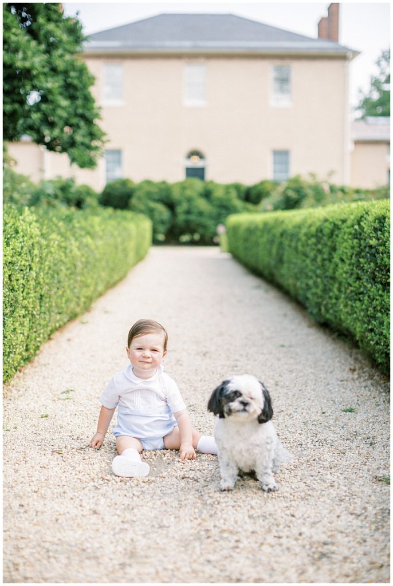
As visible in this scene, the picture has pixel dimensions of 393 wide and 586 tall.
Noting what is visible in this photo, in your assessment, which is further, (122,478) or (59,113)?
(59,113)

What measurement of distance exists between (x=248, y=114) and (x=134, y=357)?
22617 mm

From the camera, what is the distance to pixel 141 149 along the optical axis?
24.1 metres

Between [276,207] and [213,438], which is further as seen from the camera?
[276,207]

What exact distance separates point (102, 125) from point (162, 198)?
482 centimetres

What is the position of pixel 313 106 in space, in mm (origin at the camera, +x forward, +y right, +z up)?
(24062, 5156, 8248)

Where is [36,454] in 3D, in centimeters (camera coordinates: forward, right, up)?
(336, -99, -100)

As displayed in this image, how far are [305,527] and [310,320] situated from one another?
17.1 feet

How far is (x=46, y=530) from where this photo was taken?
249 cm

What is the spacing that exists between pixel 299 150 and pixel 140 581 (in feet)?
77.9

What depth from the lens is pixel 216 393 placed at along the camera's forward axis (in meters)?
2.71

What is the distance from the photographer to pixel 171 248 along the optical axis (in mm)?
21625

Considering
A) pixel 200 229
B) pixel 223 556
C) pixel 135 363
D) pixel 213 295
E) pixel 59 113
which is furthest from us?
pixel 200 229

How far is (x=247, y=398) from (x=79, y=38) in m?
8.02

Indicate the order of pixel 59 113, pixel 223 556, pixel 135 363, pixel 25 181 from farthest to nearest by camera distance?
pixel 25 181 → pixel 59 113 → pixel 135 363 → pixel 223 556

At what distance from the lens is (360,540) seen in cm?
242

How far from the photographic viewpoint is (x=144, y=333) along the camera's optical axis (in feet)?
10.6

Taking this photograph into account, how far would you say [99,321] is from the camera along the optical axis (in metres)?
7.33

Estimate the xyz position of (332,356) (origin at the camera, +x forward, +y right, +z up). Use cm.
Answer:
(575, 144, -67)

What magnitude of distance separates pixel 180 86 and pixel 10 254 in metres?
21.7

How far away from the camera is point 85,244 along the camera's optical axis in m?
7.17

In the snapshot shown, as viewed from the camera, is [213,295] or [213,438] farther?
[213,295]

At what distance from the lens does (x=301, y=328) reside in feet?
23.3
